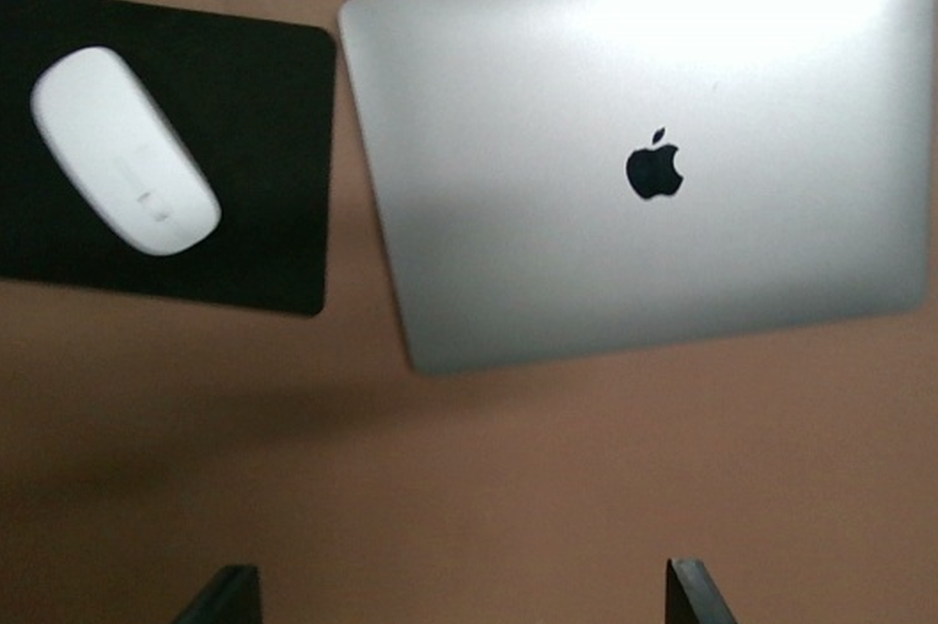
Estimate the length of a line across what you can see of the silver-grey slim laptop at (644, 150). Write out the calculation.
Actual size ~ 30.2 cm
Opposite edges: (376, 194), (931, 105)
Size in the image = sqrt((931 - 376)**2 + (194 - 105)**2) = 562 px
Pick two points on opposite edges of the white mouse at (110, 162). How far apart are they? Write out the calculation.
Actual size ~ 6.0 cm
Opposite edges: (75, 186), (168, 124)
Size in the image = sqrt((168 - 75)**2 + (186 - 124)**2) = 112 px
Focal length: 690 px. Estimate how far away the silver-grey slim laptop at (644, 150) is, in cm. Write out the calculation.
Depth = focal length * actual size / size in the image = 690 * 30.2 / 562 = 37.1 cm
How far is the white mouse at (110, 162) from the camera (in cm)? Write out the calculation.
Depth = focal length * actual size / size in the image = 690 * 6.0 / 112 = 37.0 cm
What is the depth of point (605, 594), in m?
0.470
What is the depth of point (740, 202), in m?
0.379
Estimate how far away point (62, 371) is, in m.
0.421
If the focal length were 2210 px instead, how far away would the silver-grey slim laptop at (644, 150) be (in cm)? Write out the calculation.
Depth = focal length * actual size / size in the image = 2210 * 30.2 / 562 = 118.8 cm
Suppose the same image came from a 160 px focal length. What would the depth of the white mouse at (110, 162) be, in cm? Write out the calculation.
Depth = focal length * actual size / size in the image = 160 * 6.0 / 112 = 8.6 cm
